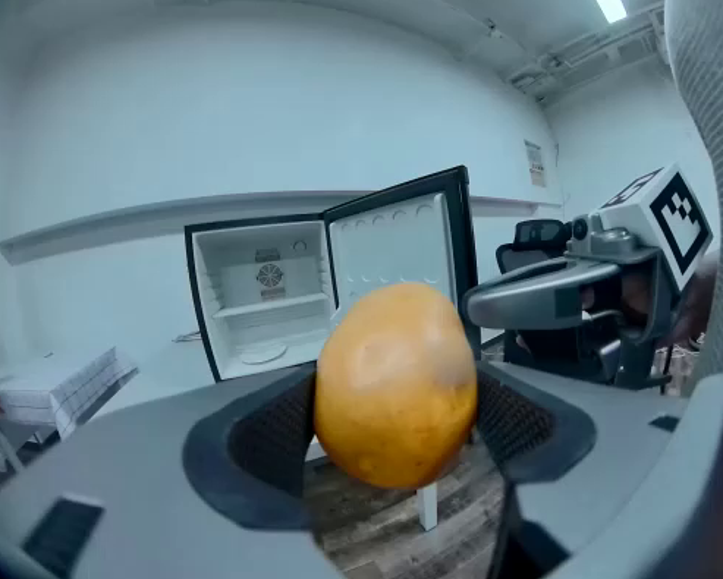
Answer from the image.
how far away is the orange fruit seen at <395, 383> from the camera in this shot
Give it in cm.
About 6.9 centimeters
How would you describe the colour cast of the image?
The image has a cool, bluish cast.
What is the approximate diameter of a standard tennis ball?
About 6.7 centimetres
How far from the camera would you say the small black fridge seen at <270, 290> is? Give it in cm.
About 81.3 centimeters
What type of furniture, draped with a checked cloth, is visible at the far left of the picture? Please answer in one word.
Table
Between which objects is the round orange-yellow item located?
Between the two gripper fingers
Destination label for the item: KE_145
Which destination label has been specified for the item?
KE_145
